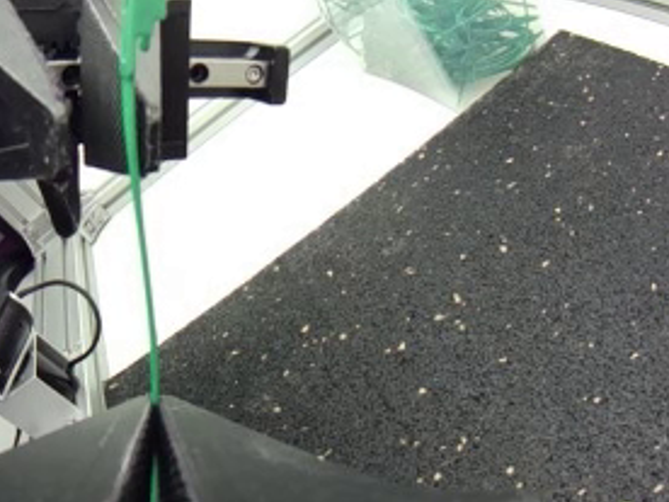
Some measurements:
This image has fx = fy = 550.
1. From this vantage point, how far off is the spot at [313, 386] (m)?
0.380
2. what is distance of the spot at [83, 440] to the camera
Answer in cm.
6.9
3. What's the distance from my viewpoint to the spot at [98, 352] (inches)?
20.3
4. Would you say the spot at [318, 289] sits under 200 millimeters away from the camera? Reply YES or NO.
NO
